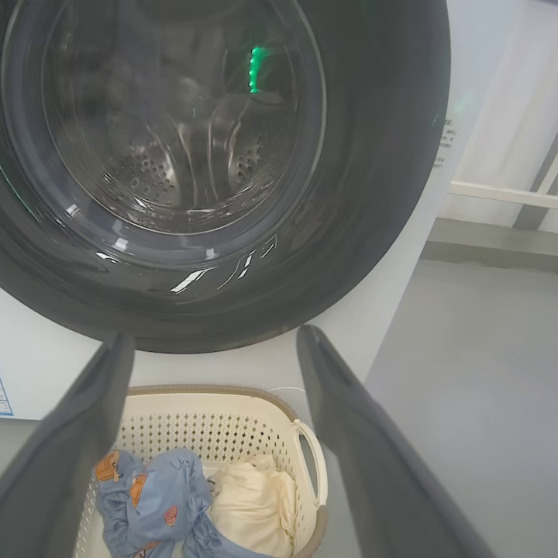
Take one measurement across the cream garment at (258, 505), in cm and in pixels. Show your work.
Actual size ≈ 9.9 cm
Endpoints: (212, 503), (294, 507)
Size in pixels = sqrt((294 - 212)^2 + (507 - 503)^2) = 82 px
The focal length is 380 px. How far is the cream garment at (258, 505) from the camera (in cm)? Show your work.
Distance from the camera = focal length * actual size / size in pixels = 380 * 9.9 / 82 = 45.9 cm
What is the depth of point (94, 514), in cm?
47.8
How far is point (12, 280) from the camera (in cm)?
40.5
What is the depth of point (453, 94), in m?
0.346
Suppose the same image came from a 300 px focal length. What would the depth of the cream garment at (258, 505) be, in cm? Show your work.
Distance from the camera = focal length * actual size / size in pixels = 300 * 9.9 / 82 = 36.2 cm
